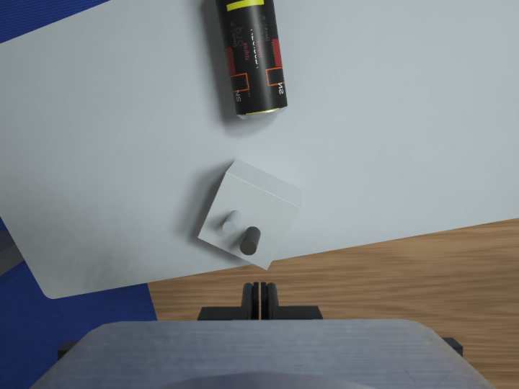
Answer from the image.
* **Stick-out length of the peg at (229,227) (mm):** 29 mm
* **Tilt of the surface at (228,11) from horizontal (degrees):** 29°
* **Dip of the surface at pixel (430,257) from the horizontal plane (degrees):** 0°
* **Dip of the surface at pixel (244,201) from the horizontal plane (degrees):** 0°
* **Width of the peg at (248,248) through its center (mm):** 17 mm
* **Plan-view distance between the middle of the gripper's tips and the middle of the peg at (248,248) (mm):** 80 mm
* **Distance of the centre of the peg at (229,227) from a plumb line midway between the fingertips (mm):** 75 mm
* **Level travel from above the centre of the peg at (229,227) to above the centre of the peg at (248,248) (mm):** 27 mm
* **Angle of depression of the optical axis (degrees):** 68°
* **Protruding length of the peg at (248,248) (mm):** 32 mm
